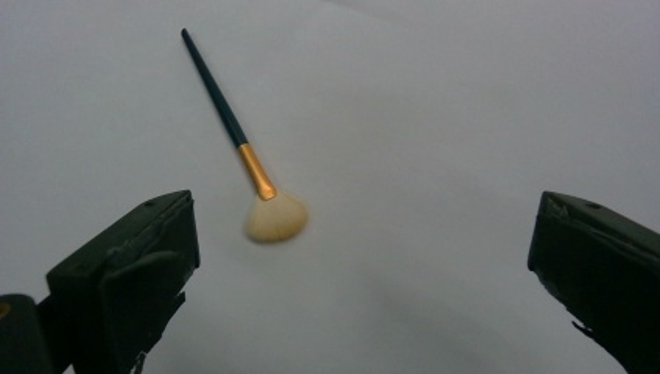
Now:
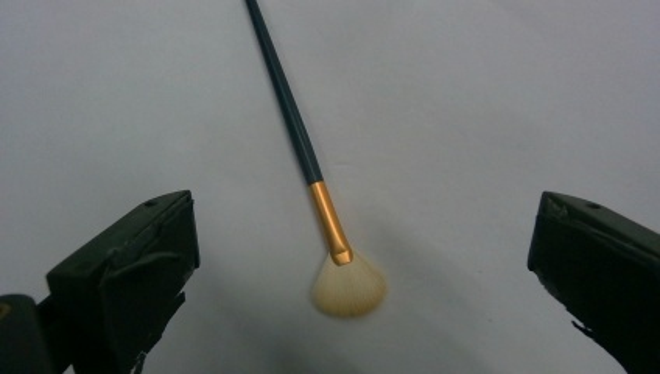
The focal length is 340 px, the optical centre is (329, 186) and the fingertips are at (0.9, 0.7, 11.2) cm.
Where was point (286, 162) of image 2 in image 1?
[219, 137]
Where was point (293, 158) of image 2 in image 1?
[224, 133]
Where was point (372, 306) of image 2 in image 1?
[297, 229]
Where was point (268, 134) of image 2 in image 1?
[204, 122]
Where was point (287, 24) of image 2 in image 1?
[217, 51]
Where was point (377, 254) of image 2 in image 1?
[301, 193]
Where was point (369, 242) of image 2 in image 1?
[293, 185]
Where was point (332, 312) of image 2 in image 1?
[262, 239]
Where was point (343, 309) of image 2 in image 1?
[270, 233]
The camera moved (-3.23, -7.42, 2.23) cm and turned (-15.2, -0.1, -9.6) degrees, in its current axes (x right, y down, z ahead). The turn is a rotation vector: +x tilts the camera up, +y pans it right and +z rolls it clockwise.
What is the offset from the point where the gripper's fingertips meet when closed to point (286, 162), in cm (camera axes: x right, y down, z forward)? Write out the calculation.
Same point in image 1: (219, 137)
Lens distortion: small
Without the rotation = (219, 137) rotated by (15.2, 0.1, 9.6) degrees = (229, 19)
Parallax in y = 19 - 162 = -143 px
Pixels from centre = 19 - 186 = -167 px
Depth = (focal length * move down - pixels from centre * move ahead) / parallax = (340 * (-7.42) - (-167) * 2.23) / (-143) = (-2522.8 - (-372.41)) / (-143) = -2150.39 / (-143) = 15.0 cm
Right of the camera = (x - centre x) * depth / focal length = (286 - 329) * 15.0 / 340 = -1.9 cm
Down from the camera = (y - centre y) * depth / focal length = (162 - 186) * 15.0 / 340 = -1.1 cm
From the fingertips = (right, down, depth) - fingertips = (-1.9, -1.1, 15.0) - (0.9, 0.7, 11.2) = (-2.8, -1.8, 3.8) cm
Is that point where the fingertips would close? no
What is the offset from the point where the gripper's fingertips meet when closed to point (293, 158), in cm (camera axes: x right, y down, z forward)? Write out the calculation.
Same point in image 1: (224, 133)
Lens distortion: small
Without the rotation = (224, 133) rotated by (15.2, 0.1, 9.6) degrees = (235, 16)
Parallax in y = 16 - 158 = -142 px
Pixels from centre = 16 - 186 = -170 px
Depth = (focal length * move down - pixels from centre * move ahead) / parallax = (340 * (-7.42) - (-170) * 2.23) / (-142) = (-2522.8 - (-379.1)) / (-142) = -2143.7 / (-142) = 15.1 cm
Right of the camera = (x - centre x) * depth / focal length = (293 - 329) * 15.1 / 340 = -1.6 cm
Down from the camera = (y - centre y) * depth / focal length = (158 - 186) * 15.1 / 340 = -1.2 cm
From the fingertips = (right, down, depth) - fingertips = (-1.6, -1.2, 15.1) - (0.9, 0.7, 11.2) = (-2.5, -1.9, 3.9) cm
Is that point where the fingertips would close? no
